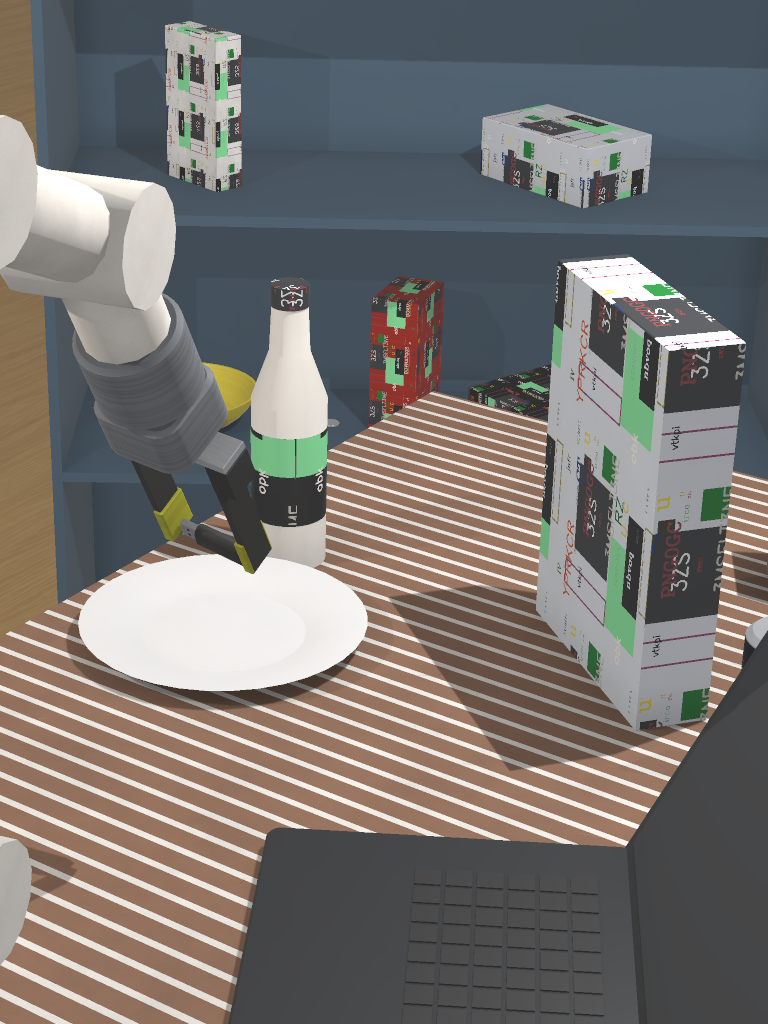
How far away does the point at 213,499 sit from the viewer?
2.827 meters

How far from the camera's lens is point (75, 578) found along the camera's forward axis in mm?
2650

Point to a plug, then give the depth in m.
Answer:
(211, 539), 1.277 m

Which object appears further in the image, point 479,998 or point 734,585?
point 734,585

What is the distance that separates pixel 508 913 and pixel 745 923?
20.4 cm

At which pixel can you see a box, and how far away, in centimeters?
[637, 485], 141.5 centimeters

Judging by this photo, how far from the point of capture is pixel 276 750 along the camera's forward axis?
1.431m

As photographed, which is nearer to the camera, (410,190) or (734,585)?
(734,585)

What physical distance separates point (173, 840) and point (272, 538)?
1.256 ft

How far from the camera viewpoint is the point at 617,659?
1.481 m

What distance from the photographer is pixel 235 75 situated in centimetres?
241.3

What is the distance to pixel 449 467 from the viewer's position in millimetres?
1865

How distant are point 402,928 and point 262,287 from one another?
5.147 feet

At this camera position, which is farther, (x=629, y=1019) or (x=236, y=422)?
(x=236, y=422)

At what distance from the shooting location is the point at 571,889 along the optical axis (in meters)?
1.272

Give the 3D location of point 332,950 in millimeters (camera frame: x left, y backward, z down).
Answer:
(30, -1213, 253)

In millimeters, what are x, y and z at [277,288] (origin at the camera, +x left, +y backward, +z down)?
(80, -1590, -169)

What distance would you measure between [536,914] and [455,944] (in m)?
0.058

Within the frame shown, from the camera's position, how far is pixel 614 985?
119.1 centimetres
